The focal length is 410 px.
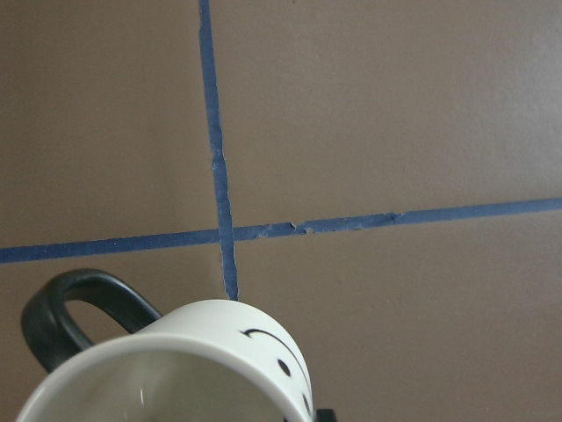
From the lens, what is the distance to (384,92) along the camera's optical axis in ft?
1.091

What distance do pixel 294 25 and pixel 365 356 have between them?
26.1 cm

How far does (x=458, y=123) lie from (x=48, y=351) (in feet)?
1.076

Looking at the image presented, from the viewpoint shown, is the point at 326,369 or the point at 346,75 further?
the point at 346,75

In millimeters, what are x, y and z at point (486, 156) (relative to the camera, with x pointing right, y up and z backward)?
(170, 48, -338)

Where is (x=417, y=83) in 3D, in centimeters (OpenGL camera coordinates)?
(11.3, 10.8, -34.0)

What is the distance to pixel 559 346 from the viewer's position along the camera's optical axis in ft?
1.049

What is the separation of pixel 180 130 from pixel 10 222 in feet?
0.420

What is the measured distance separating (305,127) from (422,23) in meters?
0.146

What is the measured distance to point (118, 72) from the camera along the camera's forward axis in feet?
0.980

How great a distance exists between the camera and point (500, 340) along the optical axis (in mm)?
312

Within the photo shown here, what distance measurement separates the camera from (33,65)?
0.290 meters

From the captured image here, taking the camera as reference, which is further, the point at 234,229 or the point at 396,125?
the point at 396,125

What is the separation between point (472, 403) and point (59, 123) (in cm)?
36.0

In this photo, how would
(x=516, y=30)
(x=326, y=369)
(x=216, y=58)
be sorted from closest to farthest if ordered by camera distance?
(x=326, y=369) < (x=216, y=58) < (x=516, y=30)

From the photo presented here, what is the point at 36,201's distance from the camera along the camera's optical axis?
0.901ft

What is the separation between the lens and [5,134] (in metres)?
0.279

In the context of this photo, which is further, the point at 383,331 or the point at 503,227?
the point at 503,227

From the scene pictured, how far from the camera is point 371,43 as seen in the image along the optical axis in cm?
33.9

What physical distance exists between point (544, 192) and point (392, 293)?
0.163 meters

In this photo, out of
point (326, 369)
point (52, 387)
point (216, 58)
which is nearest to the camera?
point (52, 387)

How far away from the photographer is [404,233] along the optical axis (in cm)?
31.5

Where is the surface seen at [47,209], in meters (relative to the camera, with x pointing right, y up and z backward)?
(-0.157, 0.003, -0.275)
